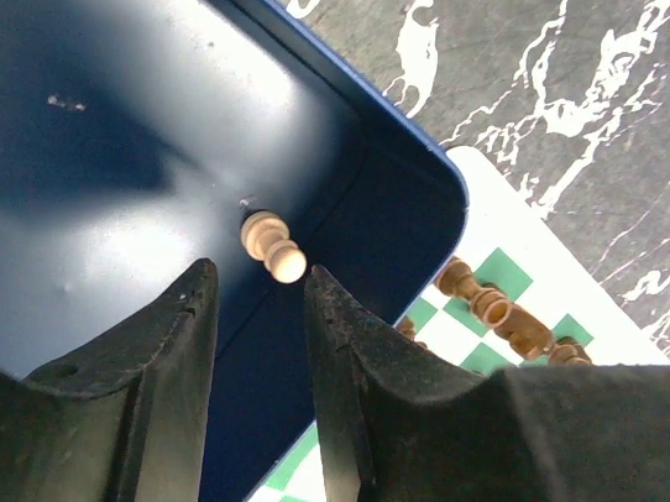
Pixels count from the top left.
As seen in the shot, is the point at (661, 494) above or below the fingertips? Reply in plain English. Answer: The point at (661, 494) appears below the fingertips in the shot.
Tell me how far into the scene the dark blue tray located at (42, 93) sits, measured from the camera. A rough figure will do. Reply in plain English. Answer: About 143 millimeters.
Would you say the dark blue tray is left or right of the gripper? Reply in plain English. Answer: Confirmed: left.
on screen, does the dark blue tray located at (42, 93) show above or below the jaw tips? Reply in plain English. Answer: In the photo, the dark blue tray located at (42, 93) is above the jaw tips.
